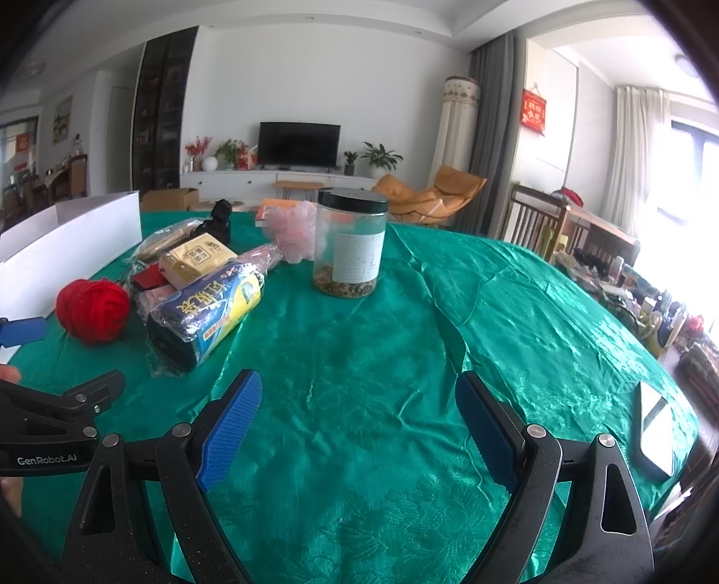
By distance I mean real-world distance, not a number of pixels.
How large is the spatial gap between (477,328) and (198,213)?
0.661m

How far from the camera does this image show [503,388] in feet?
0.724

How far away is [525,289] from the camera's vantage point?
1.425 ft

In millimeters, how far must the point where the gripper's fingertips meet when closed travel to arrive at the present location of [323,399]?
83

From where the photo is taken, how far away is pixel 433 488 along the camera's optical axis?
0.457 ft

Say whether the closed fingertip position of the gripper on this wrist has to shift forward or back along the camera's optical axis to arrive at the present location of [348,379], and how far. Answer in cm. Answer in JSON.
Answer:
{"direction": "forward", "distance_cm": 9.0}

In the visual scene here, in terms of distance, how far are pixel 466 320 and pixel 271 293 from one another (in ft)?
0.778

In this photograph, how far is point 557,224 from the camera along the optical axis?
5.248 ft

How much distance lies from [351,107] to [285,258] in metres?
2.872

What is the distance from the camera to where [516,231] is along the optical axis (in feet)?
7.037

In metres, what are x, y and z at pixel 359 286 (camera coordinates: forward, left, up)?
(0.333, -0.004, 0.013)

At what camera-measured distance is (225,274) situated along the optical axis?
23.3 cm

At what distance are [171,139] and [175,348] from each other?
3.426 m

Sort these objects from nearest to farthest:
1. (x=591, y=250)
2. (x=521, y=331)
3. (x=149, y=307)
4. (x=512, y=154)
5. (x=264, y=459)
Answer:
1. (x=264, y=459)
2. (x=149, y=307)
3. (x=521, y=331)
4. (x=512, y=154)
5. (x=591, y=250)

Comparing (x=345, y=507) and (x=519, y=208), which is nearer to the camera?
(x=345, y=507)

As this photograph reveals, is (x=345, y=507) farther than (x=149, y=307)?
No

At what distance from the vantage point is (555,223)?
66.10 inches

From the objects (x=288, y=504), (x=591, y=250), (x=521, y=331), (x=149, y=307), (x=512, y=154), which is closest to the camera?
(x=288, y=504)

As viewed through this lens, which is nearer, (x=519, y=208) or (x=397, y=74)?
(x=519, y=208)

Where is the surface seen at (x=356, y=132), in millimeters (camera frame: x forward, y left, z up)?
(2594, -1, 1755)

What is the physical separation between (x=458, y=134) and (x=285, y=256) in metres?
2.745

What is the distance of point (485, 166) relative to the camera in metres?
2.251

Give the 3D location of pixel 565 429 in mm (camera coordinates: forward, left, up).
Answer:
(176, -189, -119)

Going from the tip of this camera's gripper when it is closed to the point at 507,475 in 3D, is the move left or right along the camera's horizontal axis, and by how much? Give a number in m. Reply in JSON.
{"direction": "right", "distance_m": 0.041}

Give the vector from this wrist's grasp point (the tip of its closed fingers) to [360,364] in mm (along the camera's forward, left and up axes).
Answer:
(107, -2, -22)

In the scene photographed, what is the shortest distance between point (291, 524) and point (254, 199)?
3.010 metres

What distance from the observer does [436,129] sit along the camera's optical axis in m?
2.581
